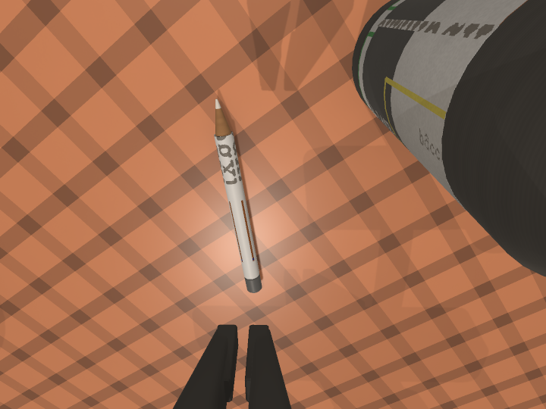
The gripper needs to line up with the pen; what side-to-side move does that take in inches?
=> 0.4 left
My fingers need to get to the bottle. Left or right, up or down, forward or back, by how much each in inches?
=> 1.8 right, 3.1 up, 0.7 back
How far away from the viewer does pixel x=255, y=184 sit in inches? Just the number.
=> 7.6
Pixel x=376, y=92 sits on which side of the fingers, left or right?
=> right
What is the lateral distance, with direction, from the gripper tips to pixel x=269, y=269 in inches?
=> 0.3 right
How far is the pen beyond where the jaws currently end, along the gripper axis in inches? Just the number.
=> 3.3
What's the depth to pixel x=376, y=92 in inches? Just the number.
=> 4.9
